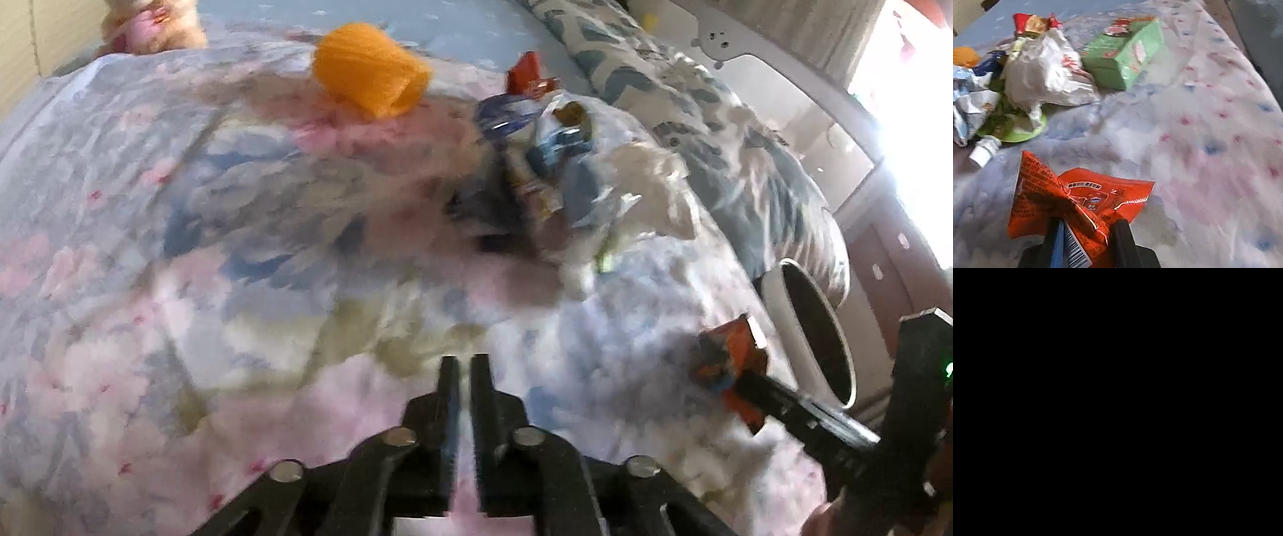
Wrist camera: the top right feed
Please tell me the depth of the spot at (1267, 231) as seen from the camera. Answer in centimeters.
10.9 centimeters
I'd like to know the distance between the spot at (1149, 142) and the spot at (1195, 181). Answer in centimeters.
4.3 centimeters
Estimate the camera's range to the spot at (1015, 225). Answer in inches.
4.7 inches
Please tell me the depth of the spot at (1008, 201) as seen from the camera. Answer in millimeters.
167 millimeters
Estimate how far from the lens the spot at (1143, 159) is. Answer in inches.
6.4 inches
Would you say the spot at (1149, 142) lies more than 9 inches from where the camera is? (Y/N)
N
